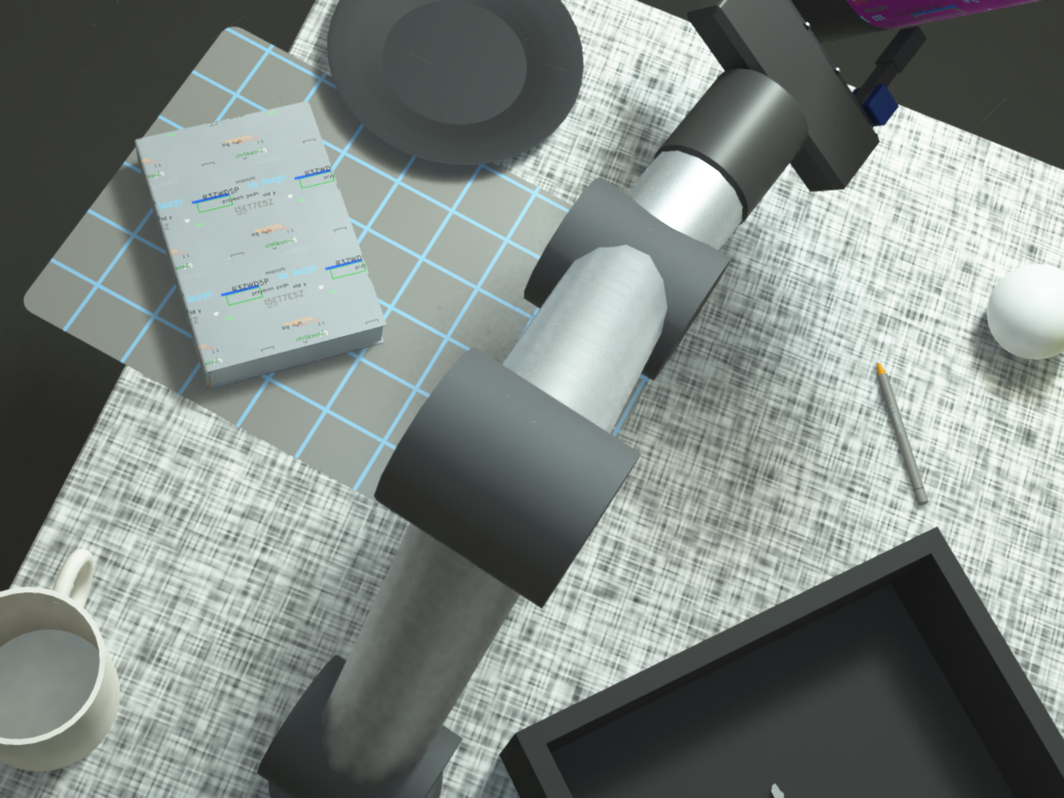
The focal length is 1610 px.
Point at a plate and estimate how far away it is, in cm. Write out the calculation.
Position in the image: (457, 74)
Edges: (334, 82), (581, 82)
Size in pixels = 581 − 334 = 247 px
Real size ≈ 17.7 cm
Depth = focal length × real size ÷ size in pixels = 1610 × 17.7 ÷ 247 = 115.4 cm
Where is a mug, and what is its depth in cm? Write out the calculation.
Position in the image: (54, 673)
Edges: (59, 571), (59, 768)
Size in pixels = 768 − 571 = 197 px
Real size ≈ 11.9 cm
Depth = focal length × real size ÷ size in pixels = 1610 × 11.9 ÷ 197 = 97.3 cm
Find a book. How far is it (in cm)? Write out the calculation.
Position in the image: (259, 244)
Edges: (224, 119), (299, 364)
Size in pixels = √((299 − 224)² + (364 − 119)²) = 256 px
Real size ≈ 17.9 cm
Depth = focal length × real size ÷ size in pixels = 1610 × 17.9 ÷ 256 = 112.6 cm
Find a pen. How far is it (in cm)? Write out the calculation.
Position in the image: (902, 435)
Edges: (877, 359), (923, 504)
Size in pixels = √((923 − 877)² + (504 − 359)²) = 152 px
Real size ≈ 10.8 cm
Depth = focal length × real size ÷ size in pixels = 1610 × 10.8 ÷ 152 = 114.4 cm
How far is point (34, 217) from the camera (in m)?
1.82
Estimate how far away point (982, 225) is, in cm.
119.3
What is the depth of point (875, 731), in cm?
103.5
